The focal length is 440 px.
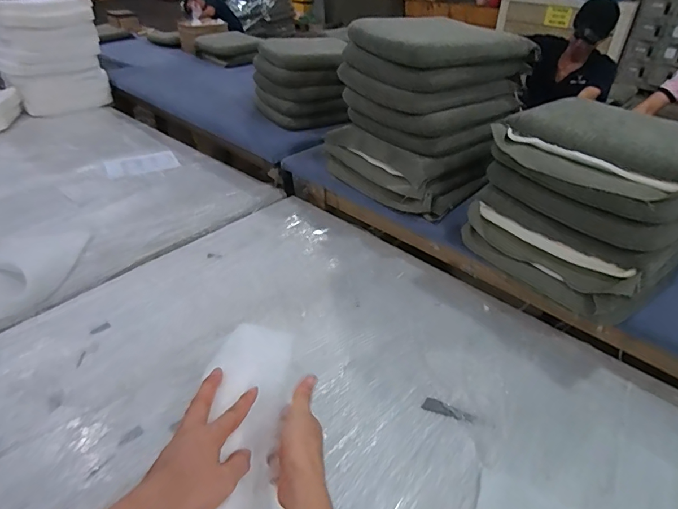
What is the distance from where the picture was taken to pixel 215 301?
1239 millimetres

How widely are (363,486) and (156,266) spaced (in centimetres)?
92.2

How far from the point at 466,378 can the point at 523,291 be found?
341mm

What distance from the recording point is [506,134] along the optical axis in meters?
1.079

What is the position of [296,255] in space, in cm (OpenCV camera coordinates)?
(-13.9, 0.2, 142.9)

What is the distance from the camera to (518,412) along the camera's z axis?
0.960 metres

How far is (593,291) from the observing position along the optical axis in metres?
0.965

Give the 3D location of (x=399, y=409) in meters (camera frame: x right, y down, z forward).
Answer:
(0.139, 0.350, 0.988)

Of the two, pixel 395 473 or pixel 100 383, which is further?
pixel 100 383

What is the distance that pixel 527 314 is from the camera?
123.5 cm

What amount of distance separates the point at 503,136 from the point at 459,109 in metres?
0.291

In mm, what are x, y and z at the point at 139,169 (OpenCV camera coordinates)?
(-890, -381, 1956)

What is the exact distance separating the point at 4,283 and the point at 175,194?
0.660 meters

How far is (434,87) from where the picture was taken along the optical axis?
1226 mm

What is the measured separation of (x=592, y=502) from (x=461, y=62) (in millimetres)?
1077

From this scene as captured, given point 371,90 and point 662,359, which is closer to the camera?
point 662,359

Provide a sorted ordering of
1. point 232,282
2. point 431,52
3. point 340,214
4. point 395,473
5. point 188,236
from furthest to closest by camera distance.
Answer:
point 340,214 → point 188,236 → point 232,282 → point 431,52 → point 395,473

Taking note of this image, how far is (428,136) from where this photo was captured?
1.285 m

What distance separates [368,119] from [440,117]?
29.0 centimetres

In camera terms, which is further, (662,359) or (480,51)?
(480,51)

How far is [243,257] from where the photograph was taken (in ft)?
4.655

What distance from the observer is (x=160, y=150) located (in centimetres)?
207.0

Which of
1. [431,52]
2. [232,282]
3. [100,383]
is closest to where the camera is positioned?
[100,383]
